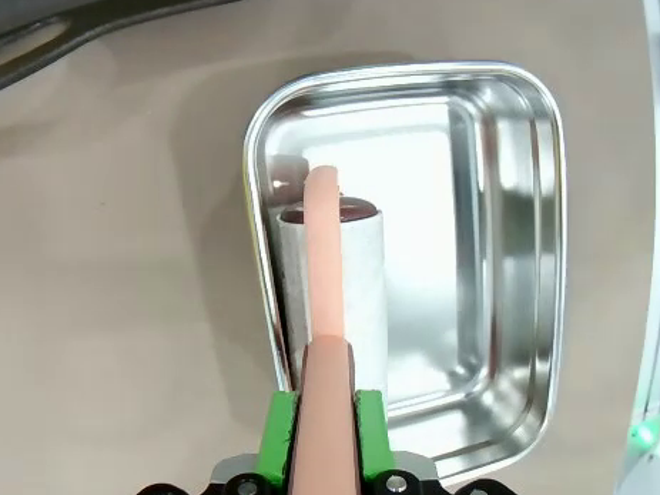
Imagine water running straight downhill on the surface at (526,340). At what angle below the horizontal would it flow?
Roughly 85 degrees
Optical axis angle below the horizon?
Roughly 72 degrees
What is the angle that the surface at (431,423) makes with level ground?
Roughly 75 degrees
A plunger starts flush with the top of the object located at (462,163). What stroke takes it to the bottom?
Roughly 5.6 cm
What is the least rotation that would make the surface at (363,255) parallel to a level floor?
Roughly 20 degrees
